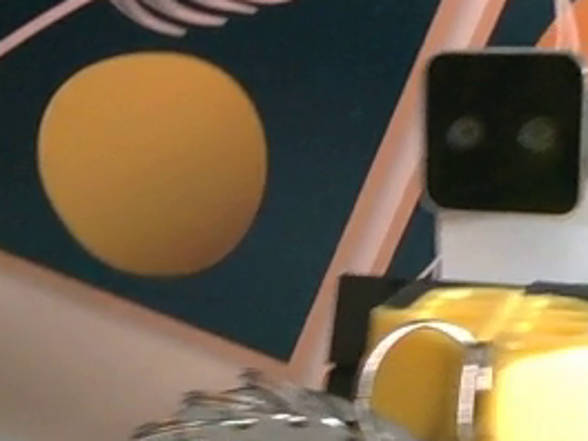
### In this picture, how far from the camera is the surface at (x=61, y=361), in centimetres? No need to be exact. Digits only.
75

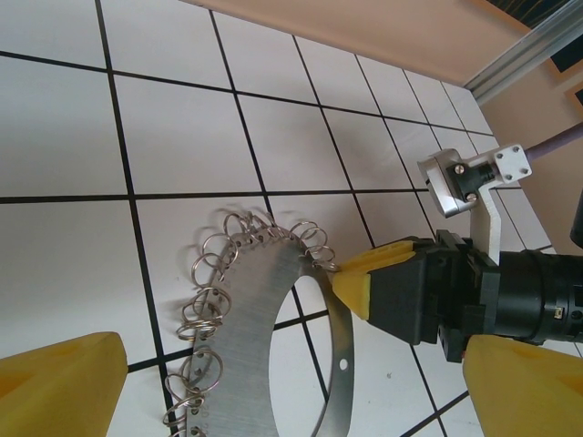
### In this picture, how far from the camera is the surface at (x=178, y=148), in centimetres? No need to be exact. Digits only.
26

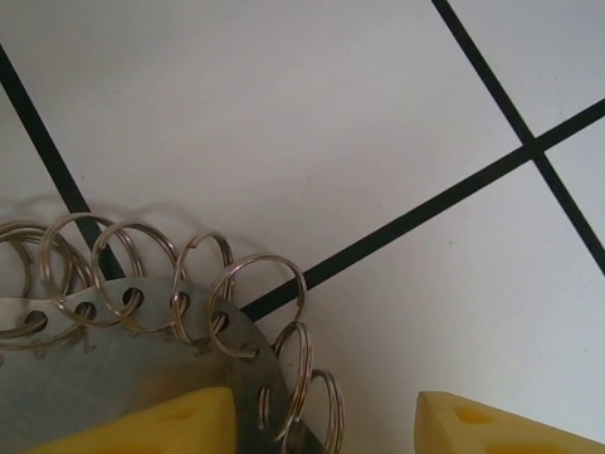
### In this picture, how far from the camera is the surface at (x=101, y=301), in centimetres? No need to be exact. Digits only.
11

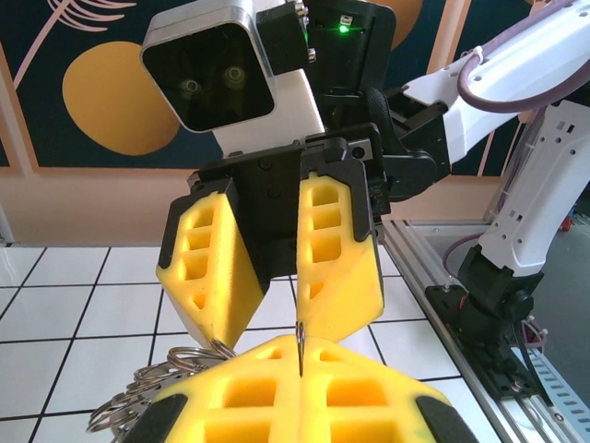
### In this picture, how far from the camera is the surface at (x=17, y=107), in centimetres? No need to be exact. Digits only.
56

